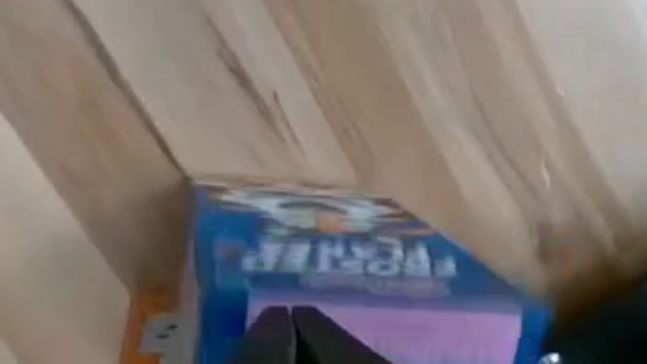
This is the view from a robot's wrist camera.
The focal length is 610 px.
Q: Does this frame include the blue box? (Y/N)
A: Y.
